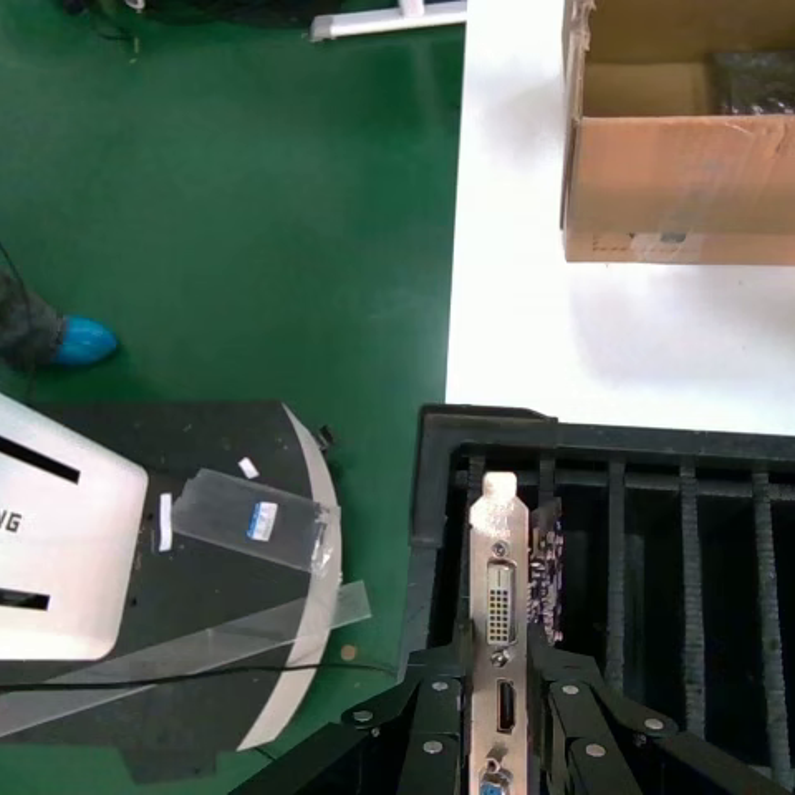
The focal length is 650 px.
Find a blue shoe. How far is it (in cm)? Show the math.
Position in the image: (86, 343)
Edges: (80, 366), (94, 322)
Span in the image = √((94 − 80)² + (366 − 322)²) = 46 px
Real span ≈ 9.7 cm
Depth = focal length × real span ÷ span in the image = 650 × 9.7 ÷ 46 = 137.1 cm
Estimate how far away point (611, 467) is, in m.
0.37
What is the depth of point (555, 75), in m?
0.66
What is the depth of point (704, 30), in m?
0.60
